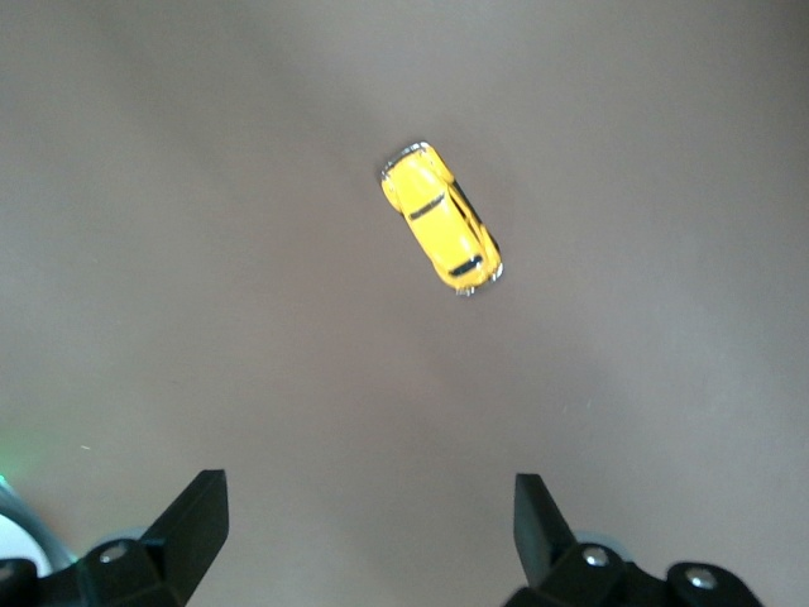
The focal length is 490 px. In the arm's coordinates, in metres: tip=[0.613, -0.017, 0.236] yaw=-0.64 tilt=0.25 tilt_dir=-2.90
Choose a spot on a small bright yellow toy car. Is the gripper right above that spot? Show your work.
Small bright yellow toy car: at (420, 186)
Spot straight below the gripper: (438, 292)
Error right in the picture ≈ -0.012 m
Error up in the picture ≈ 0.082 m
Picture right, in the arm's axes = (cos(yaw), sin(yaw)) = (cos(-0.64), sin(-0.64)) = (0.802, -0.597)
Picture up, in the arm's axes = (-sin(yaw), cos(yaw)) = (0.597, 0.802)
Move = error right * picture right + error up * picture up = -0.012 * (0.802, -0.597) + 0.082 * (0.597, 0.802) = (0.039, 0.073) m
Goal = tip + move = (0.613, -0.017) + (0.039, 0.073) = (0.652, 0.056) m
Length of the move = sqrt(0.039^2 + 0.073^2) = 0.083 m
Lined up (within 0.02 m)? 0.083 >= 0.02, so no
